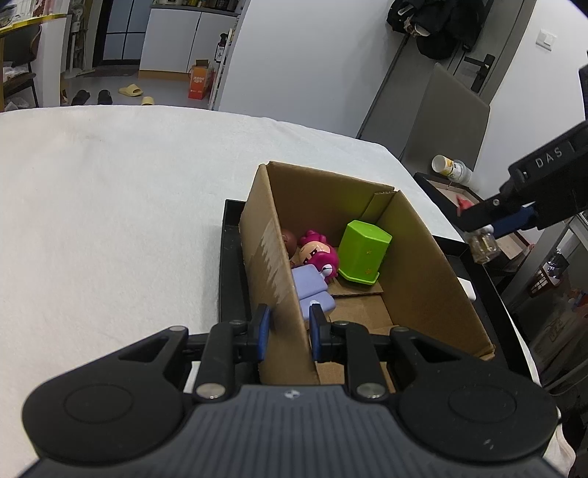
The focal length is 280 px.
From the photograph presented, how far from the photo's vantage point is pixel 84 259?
0.703ft

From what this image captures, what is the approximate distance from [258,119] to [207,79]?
163.1cm

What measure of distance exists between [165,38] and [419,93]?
2.205 metres

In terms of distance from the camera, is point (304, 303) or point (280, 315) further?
point (304, 303)

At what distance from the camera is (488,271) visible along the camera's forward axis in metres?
0.534

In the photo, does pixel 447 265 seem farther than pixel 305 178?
No

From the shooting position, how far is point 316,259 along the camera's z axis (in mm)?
248

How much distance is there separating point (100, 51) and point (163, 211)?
3311 millimetres

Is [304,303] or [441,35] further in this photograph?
[441,35]

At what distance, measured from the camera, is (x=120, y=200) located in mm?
286

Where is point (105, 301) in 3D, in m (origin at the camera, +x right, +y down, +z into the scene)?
(-0.162, 0.048, 0.196)

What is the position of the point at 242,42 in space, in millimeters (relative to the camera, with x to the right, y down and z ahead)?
(-253, -1063, 1127)

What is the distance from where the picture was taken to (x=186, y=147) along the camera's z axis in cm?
41.5

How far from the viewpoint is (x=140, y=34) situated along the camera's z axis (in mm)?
1917

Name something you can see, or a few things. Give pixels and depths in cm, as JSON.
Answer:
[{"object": "open cardboard box", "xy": [412, 257], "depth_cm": 25.4}, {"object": "green block", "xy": [362, 252], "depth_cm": 26.1}, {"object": "lilac block", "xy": [312, 287], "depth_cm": 21.5}, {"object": "black tray", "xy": [230, 265], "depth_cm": 26.1}, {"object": "beer mug", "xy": [485, 248], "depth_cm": 17.9}, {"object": "tipped white cup", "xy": [450, 167], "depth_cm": 78.0}]

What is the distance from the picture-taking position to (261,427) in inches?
1.82

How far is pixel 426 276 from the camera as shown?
0.234 metres

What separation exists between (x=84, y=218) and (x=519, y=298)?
941mm
